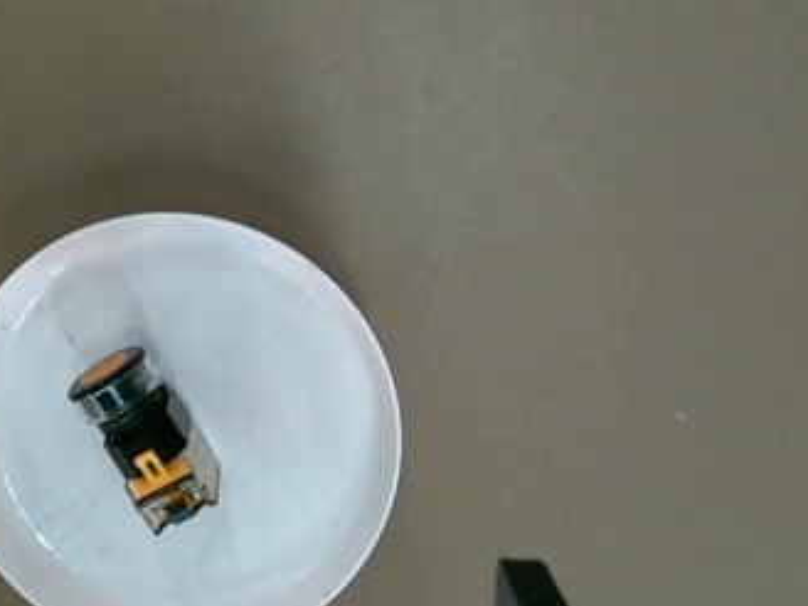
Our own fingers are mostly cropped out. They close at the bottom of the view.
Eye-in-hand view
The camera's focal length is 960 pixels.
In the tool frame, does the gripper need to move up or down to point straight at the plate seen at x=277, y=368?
Down
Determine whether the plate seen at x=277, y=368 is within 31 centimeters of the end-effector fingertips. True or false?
True
